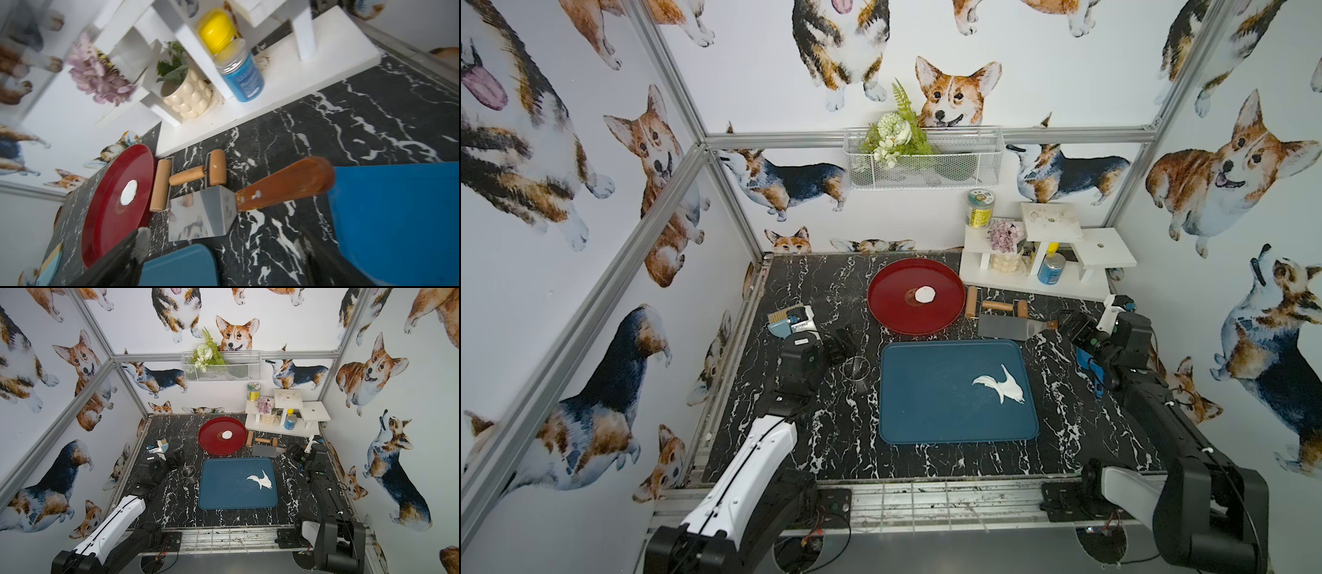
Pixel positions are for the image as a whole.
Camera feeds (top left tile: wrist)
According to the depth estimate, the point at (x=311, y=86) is 10.1 inches from the camera.
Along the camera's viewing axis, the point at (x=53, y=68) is 15.5 inches out.
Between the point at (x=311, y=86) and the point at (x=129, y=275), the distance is 11.6 inches.
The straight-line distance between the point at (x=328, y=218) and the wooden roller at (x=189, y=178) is 8.9 inches.
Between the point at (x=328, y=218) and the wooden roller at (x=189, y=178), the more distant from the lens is the wooden roller at (x=189, y=178).
